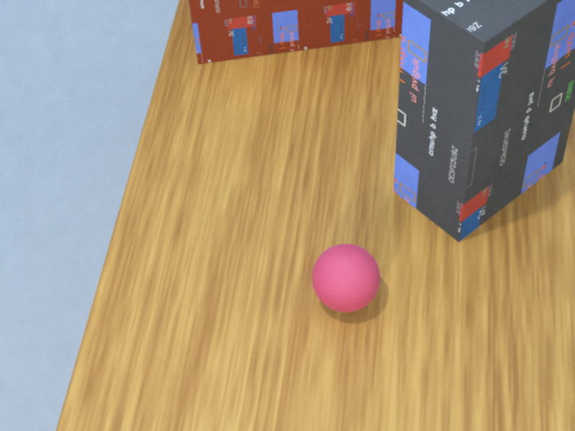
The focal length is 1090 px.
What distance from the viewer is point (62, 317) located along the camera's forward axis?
146.2 cm

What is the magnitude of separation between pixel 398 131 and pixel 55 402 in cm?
85.7

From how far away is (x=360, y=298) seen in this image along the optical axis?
2.030 ft

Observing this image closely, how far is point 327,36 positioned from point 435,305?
0.237m

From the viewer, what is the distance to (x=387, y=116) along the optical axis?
743 millimetres

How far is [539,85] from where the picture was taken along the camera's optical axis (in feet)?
2.028

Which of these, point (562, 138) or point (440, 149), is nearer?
point (440, 149)

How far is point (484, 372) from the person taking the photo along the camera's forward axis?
0.613 meters

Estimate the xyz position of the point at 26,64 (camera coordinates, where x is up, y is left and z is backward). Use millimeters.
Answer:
(248, 427, -1785)

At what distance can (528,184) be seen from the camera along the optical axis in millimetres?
693

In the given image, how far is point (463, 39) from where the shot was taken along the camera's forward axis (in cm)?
55.8

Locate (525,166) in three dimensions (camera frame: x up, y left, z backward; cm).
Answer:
(3.0, -14.7, -67.2)

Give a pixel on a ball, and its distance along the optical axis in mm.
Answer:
(346, 277), 614 mm

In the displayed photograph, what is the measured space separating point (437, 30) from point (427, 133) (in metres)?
0.079

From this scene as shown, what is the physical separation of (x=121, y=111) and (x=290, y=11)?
0.983 metres

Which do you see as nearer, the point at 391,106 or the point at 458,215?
the point at 458,215

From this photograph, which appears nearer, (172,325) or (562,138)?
(172,325)

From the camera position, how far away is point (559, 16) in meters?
0.584
